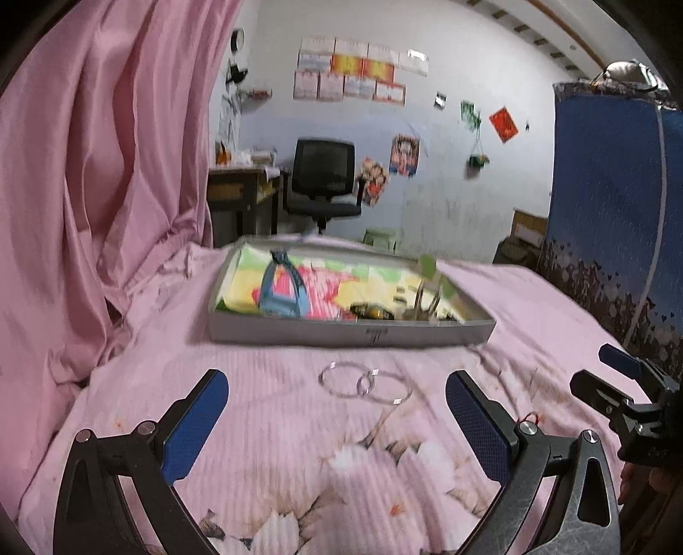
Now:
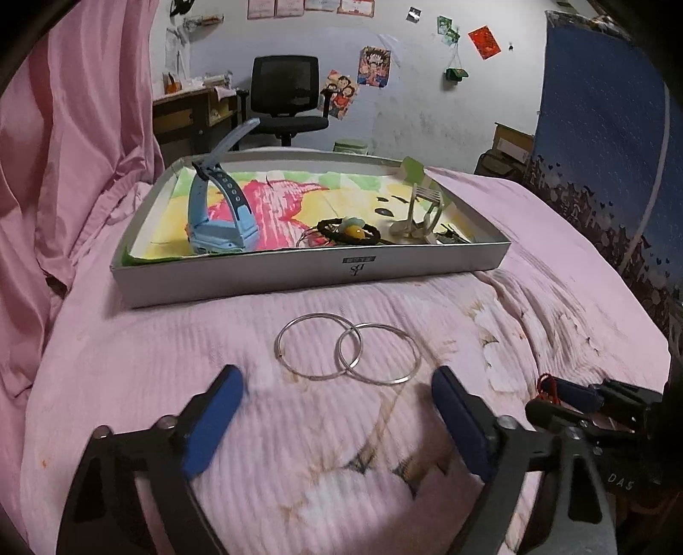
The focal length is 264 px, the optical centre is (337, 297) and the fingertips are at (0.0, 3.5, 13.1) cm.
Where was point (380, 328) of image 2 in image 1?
[386, 374]
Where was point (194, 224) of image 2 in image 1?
[263, 293]
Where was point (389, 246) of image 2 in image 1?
[398, 323]
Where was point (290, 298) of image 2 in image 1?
[329, 352]
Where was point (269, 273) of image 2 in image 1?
[316, 334]
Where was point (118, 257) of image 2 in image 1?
[211, 304]
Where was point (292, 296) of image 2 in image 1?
[330, 351]
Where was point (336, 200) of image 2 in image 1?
[364, 289]
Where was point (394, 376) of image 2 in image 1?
[393, 399]
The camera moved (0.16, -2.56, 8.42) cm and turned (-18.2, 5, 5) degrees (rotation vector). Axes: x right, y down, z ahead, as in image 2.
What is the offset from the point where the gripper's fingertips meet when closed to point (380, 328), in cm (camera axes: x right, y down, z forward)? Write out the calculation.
Same point in image 1: (386, 374)
Lens distortion: too large to triangulate
Depth: about 14.8 cm
Right of the camera = (x - centre x) * depth / focal length = (380 - 337) * 14.8 / 264 = 2.4 cm
Down from the camera = (y - centre y) * depth / focal length = (328 - 297) * 14.8 / 264 = 1.7 cm
Offset = (right, down, depth) - fingertips = (2.4, 1.7, 14.8) - (0.0, 3.5, 13.1) = (2.4, -1.8, 1.7) cm
Would closing now pinch that exact spot? no
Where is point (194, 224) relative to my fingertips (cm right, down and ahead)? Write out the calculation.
Same point in image 1: (263, 293)
Lens distortion: too large to triangulate
Depth: about 17.8 cm
Right of the camera: about -11.2 cm
Down from the camera: about -5.6 cm
Offset = (right, down, depth) - fingertips = (-11.2, -5.6, 17.8) - (0.0, 3.5, 13.1) = (-11.2, -9.1, 4.7) cm
Would closing now pinch that exact spot? no
